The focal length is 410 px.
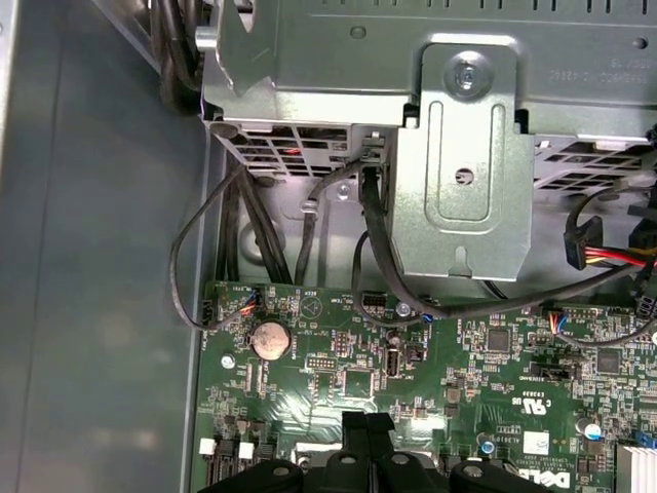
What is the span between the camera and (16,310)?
0.098m

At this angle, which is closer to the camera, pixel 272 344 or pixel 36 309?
pixel 36 309

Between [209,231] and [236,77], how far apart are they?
14.0cm

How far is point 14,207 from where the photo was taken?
9.6cm

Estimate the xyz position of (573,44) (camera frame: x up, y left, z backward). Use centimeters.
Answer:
(7.4, -8.7, -14.3)

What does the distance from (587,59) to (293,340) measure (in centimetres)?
18.1

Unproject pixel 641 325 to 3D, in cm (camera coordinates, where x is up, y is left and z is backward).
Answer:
(-3.9, -16.7, -21.5)

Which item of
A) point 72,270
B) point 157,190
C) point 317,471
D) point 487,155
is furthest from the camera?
point 157,190

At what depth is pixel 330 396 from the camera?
0.221 meters

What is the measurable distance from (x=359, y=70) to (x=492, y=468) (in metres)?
0.131

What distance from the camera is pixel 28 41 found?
9.6 cm

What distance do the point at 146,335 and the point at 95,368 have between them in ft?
0.112

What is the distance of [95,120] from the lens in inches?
5.00

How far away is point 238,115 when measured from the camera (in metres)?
0.150

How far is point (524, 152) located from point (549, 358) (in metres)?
0.129

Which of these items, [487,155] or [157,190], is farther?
[157,190]

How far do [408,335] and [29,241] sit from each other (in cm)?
17.5

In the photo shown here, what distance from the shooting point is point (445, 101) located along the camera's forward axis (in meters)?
0.144

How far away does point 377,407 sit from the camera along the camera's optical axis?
21.9 cm

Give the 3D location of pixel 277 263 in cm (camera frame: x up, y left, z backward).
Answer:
(-0.7, 3.0, -23.8)

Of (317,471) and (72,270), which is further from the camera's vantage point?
(72,270)

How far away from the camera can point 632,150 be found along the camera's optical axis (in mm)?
156

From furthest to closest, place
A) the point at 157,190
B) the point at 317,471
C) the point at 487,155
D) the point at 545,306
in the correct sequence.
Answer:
the point at 545,306
the point at 157,190
the point at 487,155
the point at 317,471
